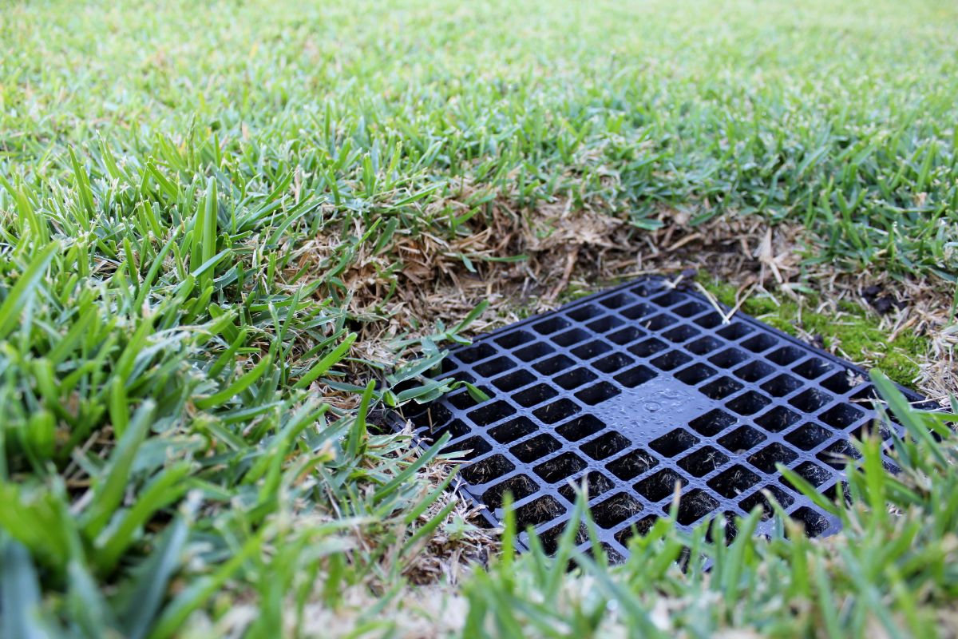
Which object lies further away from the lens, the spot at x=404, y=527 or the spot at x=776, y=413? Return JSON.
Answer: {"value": "spot at x=776, y=413"}
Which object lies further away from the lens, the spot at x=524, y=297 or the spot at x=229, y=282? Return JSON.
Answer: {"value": "spot at x=524, y=297"}
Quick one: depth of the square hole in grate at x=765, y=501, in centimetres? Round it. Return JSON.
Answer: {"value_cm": 71}
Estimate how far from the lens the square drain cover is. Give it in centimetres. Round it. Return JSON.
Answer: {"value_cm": 77}
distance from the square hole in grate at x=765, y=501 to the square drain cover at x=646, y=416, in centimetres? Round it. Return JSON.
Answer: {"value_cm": 10}
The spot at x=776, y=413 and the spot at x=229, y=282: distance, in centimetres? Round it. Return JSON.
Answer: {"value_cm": 40}
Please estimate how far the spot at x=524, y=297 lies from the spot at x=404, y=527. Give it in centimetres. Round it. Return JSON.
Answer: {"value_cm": 34}
